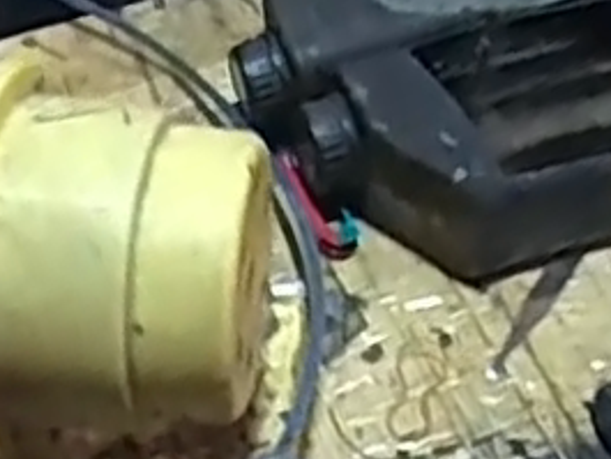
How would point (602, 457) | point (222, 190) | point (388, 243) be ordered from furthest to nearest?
1. point (388, 243)
2. point (602, 457)
3. point (222, 190)

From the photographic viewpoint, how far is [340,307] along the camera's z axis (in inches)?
23.97

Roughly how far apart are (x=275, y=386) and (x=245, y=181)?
0.491ft

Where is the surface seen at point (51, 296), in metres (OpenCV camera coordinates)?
(-0.071, 0.019, 0.380)

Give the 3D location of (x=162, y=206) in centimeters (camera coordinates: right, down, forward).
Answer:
(-4.1, -0.6, 38.7)

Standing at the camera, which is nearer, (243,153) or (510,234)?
(243,153)

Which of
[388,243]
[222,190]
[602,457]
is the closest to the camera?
[222,190]

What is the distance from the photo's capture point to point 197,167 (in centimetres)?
39.6

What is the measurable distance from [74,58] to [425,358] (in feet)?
0.884

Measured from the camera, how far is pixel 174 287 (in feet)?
1.254

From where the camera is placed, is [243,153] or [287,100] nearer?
[243,153]

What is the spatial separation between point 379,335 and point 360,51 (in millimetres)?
135

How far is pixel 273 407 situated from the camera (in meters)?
0.517

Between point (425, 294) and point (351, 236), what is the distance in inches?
1.89

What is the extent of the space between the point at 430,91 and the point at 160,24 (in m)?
0.190

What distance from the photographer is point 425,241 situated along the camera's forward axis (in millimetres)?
633

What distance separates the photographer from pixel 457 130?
618mm

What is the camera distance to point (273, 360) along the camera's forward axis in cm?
53.3

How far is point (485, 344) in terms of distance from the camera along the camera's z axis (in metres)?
0.602

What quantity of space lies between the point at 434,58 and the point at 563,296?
13.5 cm

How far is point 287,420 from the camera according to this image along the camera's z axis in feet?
1.681

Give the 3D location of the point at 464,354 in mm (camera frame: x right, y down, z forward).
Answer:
(70, 55, 602)

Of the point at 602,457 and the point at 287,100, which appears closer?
the point at 602,457
